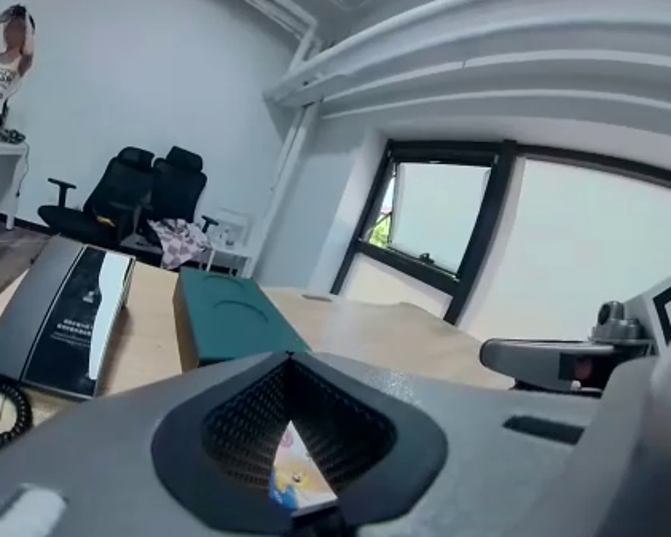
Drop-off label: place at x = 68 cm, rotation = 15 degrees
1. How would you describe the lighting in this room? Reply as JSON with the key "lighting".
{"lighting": "bright and fairly even"}
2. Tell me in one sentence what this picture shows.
A tilted, wide-angle view from a gripper shows a wooden table with boxes on it in a white-walled room, with office chairs and a person in the background.
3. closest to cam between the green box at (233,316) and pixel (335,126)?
green box at (233,316)
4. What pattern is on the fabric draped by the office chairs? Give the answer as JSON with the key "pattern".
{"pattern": "checked"}
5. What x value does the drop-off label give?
68 cm
